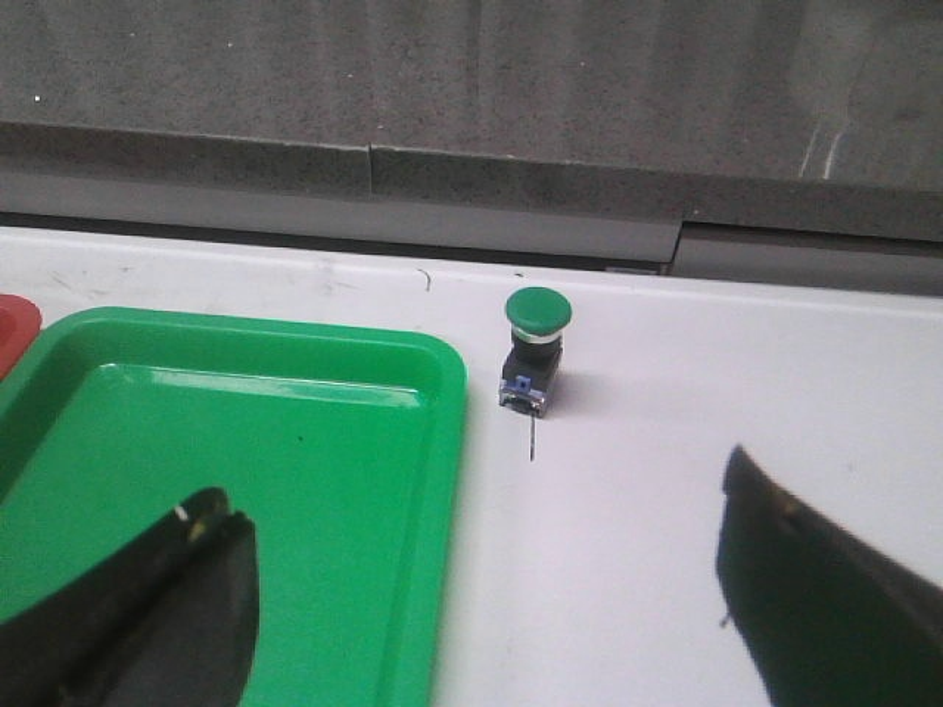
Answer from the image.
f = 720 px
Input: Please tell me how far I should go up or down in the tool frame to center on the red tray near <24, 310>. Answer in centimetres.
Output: The up/down offset of the red tray near <24, 310> from the tool axis, in the end effector's frame, is 7.5 centimetres down.
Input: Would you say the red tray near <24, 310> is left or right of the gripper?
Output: Left, I think.
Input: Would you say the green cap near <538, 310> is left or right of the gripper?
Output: Right, I think.
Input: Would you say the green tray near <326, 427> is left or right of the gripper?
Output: Left, I think.
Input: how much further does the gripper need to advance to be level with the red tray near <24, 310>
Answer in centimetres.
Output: About 33.7 centimetres, forward only.
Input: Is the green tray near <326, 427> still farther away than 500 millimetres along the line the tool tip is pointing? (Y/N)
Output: N
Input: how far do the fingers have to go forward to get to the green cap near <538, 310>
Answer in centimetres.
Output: Close to 29.0 centimetres.
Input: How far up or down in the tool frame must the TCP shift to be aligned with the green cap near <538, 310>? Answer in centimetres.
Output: For the arm to point straight at the green cap near <538, 310>, its up/down shift in the tool frame is 5.8 centimetres down.
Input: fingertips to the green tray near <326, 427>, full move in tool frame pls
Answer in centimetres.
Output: The gripper should go 8.9 centimetres to the left, 13.2 centimetres down and 28.8 centimetres forward.
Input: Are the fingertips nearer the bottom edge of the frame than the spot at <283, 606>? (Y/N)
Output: N.
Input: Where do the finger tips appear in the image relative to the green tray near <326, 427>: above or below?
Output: The finger tips appear below the green tray near <326, 427> in the image.
